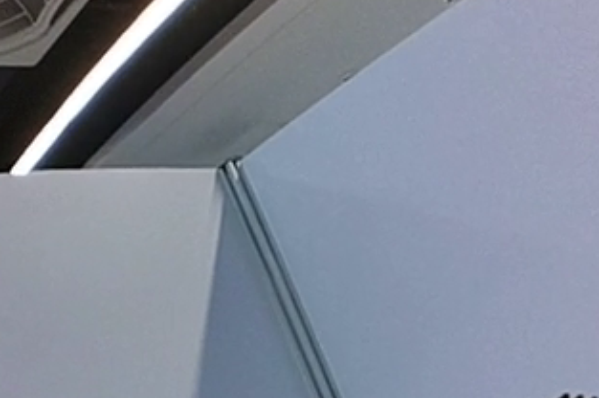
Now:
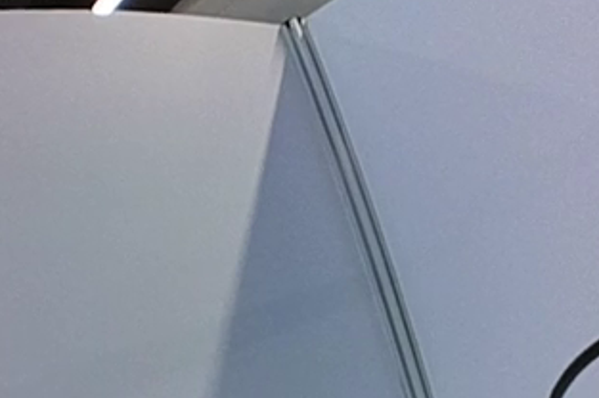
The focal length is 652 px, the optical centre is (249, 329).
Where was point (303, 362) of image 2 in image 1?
out of view
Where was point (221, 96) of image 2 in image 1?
[164, 245]
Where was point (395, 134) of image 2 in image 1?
[331, 268]
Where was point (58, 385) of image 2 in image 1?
out of view
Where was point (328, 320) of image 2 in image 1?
out of view
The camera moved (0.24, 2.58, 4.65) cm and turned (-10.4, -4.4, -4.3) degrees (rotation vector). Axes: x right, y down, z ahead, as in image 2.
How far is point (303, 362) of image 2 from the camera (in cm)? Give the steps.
Match in image 1: out of view, so can't triangulate
Depth by eye: about 87.1 cm
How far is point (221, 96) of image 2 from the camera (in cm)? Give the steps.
Match in image 1: (164, 245)
Lens distortion: too large to triangulate
Depth by eye: about 86.1 cm
